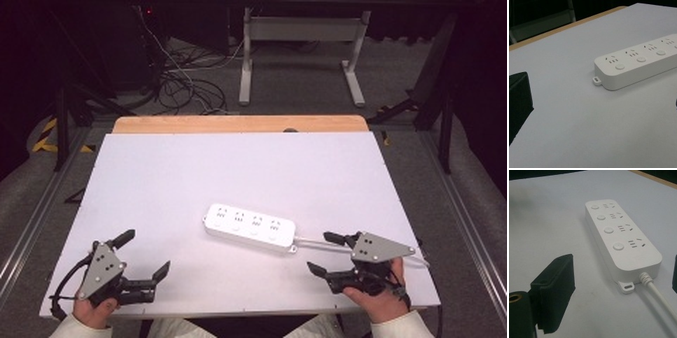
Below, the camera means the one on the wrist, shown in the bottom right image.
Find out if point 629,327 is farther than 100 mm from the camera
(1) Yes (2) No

(1)

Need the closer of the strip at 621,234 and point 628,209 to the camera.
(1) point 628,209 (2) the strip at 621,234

(2)

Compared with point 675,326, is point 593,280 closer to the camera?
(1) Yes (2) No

(2)

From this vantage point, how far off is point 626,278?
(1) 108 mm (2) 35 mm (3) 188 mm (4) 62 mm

(3)

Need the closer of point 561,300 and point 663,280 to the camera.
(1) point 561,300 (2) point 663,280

(1)

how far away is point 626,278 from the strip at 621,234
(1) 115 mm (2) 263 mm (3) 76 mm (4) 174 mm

(3)

